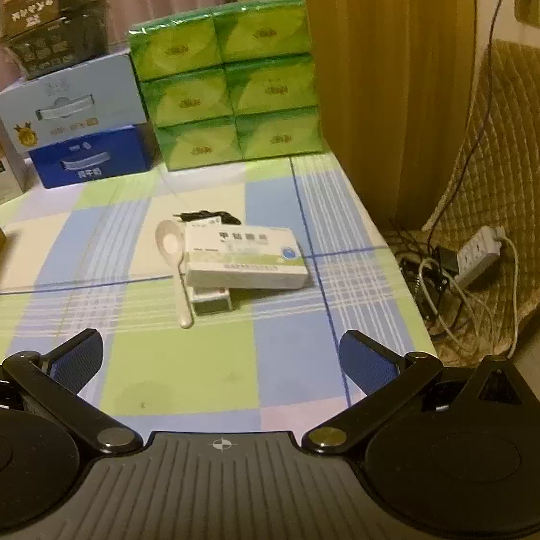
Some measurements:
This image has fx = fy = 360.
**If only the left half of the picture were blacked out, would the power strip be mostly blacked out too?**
No.

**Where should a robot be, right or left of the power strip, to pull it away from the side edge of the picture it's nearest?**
Left.

